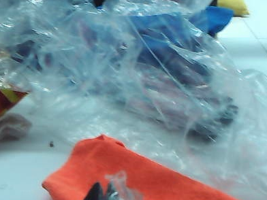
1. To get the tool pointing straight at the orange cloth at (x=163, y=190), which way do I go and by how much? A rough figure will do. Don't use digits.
right by thirty-five millimetres, then down by one hundred eighty-one millimetres
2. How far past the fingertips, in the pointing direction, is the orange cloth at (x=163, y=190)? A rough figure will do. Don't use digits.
one hundred thirty-one millimetres
